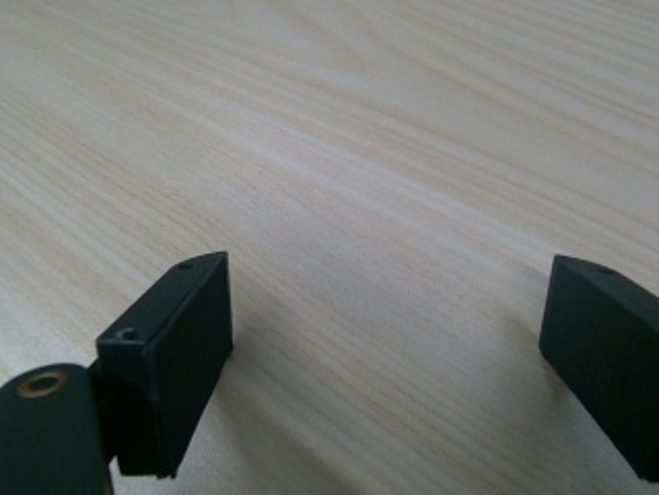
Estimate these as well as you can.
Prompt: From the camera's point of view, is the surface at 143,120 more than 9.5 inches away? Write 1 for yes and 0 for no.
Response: 0

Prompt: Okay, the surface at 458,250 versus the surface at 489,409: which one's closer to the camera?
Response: surface at 489,409

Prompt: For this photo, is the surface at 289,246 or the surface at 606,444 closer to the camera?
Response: surface at 606,444

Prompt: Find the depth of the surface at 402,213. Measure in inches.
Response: 4.8

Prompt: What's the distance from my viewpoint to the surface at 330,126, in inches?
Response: 5.5

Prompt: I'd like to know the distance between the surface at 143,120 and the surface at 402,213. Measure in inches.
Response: 3.4

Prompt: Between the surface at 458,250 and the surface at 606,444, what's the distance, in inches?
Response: 2.1

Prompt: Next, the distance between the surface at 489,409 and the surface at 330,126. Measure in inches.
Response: 3.6

